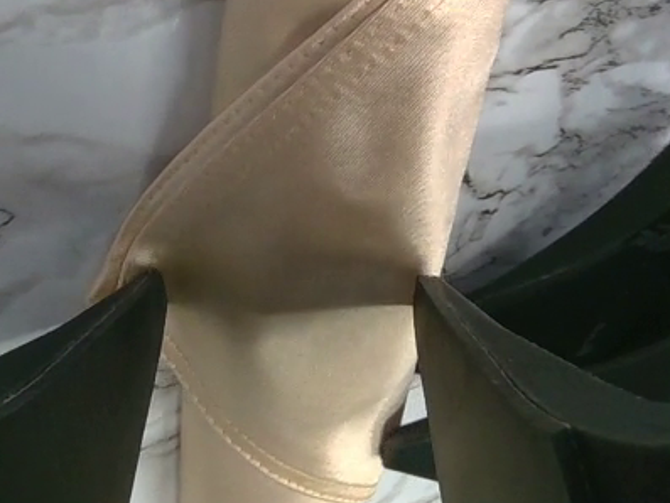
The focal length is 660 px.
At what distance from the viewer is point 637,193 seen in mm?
197

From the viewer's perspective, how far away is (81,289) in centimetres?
14.3

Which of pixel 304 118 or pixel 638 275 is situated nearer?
pixel 304 118

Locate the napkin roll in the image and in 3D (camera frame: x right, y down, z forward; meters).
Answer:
(345,49), at (0.002, -0.035, 0.111)

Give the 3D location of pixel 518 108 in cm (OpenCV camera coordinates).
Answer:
(5.2, -4.1, 18.7)

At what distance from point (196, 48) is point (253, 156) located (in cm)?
2.4

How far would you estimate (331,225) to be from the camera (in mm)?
133

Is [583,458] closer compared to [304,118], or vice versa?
[583,458]

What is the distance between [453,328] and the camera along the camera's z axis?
113 mm

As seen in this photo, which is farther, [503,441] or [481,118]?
[481,118]

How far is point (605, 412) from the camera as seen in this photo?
0.076m

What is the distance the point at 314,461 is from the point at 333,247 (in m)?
0.066

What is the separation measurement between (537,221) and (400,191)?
11.0cm

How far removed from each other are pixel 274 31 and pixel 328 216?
3.8 centimetres

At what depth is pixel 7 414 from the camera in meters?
0.076

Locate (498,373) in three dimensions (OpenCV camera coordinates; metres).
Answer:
(0.022, 0.016, 0.091)

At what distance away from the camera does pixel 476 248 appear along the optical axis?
8.53 inches

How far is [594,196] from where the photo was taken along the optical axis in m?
0.237
